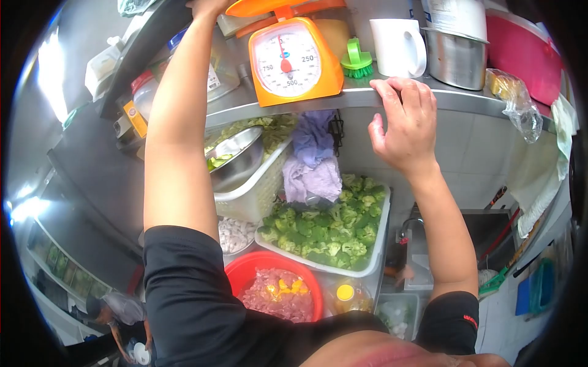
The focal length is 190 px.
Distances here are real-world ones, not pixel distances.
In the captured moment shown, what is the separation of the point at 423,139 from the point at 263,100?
233mm

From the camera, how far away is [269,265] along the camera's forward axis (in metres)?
0.720

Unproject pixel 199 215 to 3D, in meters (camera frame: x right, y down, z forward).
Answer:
(-0.097, 0.038, 0.166)

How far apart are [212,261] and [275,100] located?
222 millimetres

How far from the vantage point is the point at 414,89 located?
0.174m

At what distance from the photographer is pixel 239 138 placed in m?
0.398

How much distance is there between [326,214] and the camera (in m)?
0.580

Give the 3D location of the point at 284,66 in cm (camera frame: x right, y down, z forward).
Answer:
(-1.7, -15.0, 22.3)

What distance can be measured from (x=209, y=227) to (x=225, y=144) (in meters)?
0.299

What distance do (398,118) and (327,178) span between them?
22.4cm

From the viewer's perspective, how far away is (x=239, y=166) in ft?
1.084

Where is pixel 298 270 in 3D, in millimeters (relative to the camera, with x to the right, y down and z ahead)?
(6, 352, 647)

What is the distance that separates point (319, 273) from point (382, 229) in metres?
0.361

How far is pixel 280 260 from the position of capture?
2.228 ft

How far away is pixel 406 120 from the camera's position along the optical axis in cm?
19.2

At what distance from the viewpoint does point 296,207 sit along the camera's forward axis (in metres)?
0.663

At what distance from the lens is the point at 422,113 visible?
185mm
